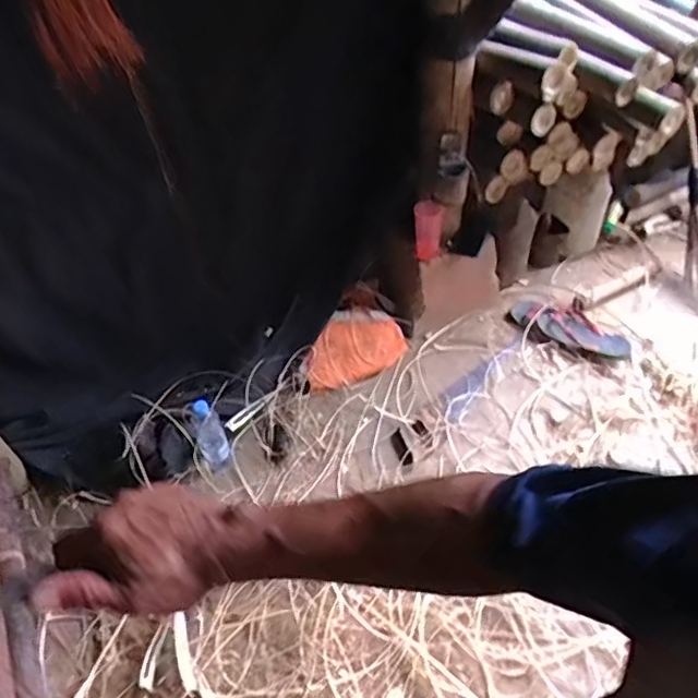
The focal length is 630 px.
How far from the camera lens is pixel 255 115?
5.523 feet

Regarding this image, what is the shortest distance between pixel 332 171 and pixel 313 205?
10.6cm

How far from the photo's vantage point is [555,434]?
1616 mm

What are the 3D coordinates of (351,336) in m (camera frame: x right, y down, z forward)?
(0.008, -0.035, 1.747)

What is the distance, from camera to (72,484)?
1.54 meters

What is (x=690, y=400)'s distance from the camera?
63.40 inches

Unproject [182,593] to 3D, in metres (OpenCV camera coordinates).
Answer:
(-0.110, 0.163, 0.419)

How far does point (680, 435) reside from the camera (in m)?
1.58

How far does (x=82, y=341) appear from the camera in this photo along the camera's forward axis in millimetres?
1563

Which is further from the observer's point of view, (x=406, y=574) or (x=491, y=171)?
(x=491, y=171)

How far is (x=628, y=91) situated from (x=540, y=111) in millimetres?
182

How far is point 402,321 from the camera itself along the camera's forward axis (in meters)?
1.78

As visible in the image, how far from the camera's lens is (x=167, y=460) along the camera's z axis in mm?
1517

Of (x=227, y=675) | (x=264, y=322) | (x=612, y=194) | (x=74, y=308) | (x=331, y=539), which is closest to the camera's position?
(x=331, y=539)

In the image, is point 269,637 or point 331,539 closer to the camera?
point 331,539

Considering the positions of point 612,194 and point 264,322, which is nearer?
point 264,322

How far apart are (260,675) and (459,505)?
1.06 meters

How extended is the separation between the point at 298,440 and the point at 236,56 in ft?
3.27

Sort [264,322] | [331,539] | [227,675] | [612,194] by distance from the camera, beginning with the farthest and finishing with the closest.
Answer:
1. [612,194]
2. [264,322]
3. [227,675]
4. [331,539]

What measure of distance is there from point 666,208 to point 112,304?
164.7 cm

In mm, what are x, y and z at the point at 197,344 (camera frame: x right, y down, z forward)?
(-387, -13, 1617)

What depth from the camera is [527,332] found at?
5.804 feet

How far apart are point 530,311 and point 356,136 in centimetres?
69.4
